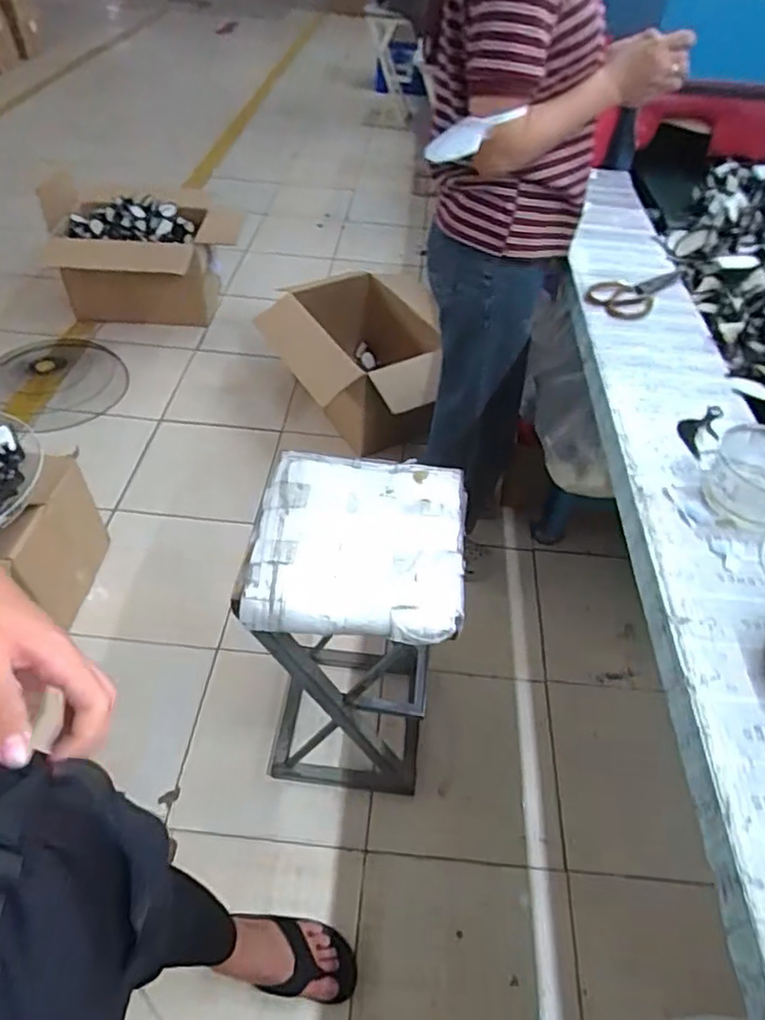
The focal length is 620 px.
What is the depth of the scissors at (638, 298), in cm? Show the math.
Edges: (584, 296), (680, 280)
Actual size across the line of sight ≈ 16.7 cm
Apparent size = √((680 - 584)² + (296 - 280)²) = 97 px
Distance from the camera = focal length × actual size / apparent size = 620 × 16.7 / 97 = 106.7 cm
